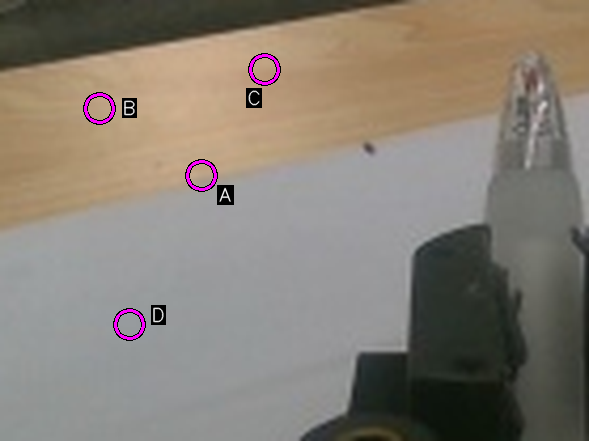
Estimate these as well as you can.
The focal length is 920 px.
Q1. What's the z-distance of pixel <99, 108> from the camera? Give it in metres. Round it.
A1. Somewhere near 0.37 m.

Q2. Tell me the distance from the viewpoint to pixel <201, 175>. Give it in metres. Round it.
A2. 0.35 m.

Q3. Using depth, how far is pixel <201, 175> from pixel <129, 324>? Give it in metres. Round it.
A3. Estimated: 0.09 m.

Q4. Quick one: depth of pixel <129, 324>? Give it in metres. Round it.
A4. Approximately 0.28 m.

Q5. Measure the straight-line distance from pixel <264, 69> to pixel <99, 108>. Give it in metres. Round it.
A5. Looks like 0.07 m.

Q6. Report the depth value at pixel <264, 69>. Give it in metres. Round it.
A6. It's roughly 0.39 m from the lens.

